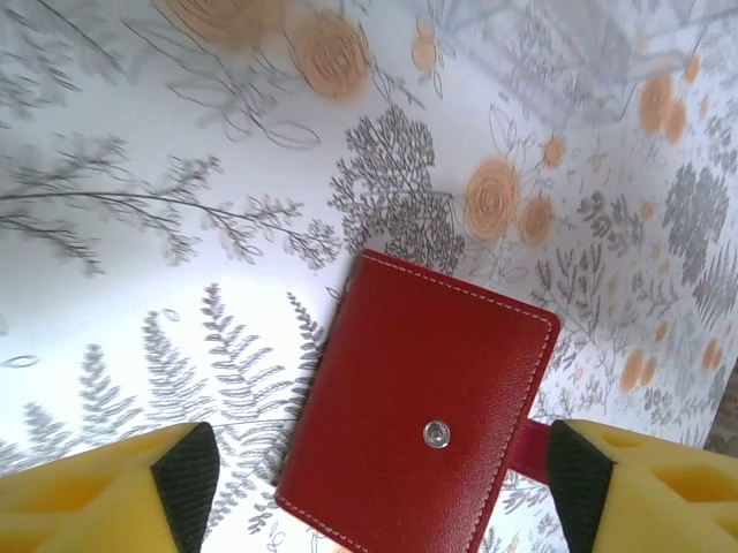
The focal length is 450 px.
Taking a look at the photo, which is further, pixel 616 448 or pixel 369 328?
pixel 369 328

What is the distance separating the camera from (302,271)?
0.542 ft

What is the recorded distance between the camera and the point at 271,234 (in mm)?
154

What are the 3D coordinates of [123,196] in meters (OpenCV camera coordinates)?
(-0.070, -0.023, 0.125)

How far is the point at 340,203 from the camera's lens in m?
0.17

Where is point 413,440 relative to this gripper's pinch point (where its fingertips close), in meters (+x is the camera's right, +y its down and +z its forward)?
(0.012, 0.022, 0.062)

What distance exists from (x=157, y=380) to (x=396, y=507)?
0.09 m

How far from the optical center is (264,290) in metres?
0.16

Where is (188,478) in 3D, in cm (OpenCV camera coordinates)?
(-3.4, 3.7, 8.2)

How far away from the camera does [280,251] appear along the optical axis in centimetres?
15.8

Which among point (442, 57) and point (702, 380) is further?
point (702, 380)

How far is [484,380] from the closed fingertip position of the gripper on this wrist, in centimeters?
6.6

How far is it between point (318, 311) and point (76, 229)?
84mm

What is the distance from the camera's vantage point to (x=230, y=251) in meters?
0.15

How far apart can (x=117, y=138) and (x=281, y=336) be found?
83mm

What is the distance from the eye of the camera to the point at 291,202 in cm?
15.6

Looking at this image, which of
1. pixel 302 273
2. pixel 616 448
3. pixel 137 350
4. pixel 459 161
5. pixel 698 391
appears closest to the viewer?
pixel 616 448

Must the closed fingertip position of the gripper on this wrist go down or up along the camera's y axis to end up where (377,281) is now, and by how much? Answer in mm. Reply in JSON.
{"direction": "up", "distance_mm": 33}

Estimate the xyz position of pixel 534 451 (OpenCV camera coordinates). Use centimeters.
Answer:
(5.4, 5.9, 15.1)

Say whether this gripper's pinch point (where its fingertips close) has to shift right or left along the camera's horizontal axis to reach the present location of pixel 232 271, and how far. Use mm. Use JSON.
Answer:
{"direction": "left", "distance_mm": 48}

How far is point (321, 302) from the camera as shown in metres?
0.17

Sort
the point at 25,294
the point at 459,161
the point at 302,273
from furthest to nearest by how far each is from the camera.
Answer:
the point at 459,161
the point at 302,273
the point at 25,294

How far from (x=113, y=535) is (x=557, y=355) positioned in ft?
0.94

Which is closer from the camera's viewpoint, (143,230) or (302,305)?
(143,230)

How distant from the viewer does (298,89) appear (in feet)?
0.49

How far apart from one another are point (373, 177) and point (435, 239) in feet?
0.15

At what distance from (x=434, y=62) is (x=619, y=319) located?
0.26 m
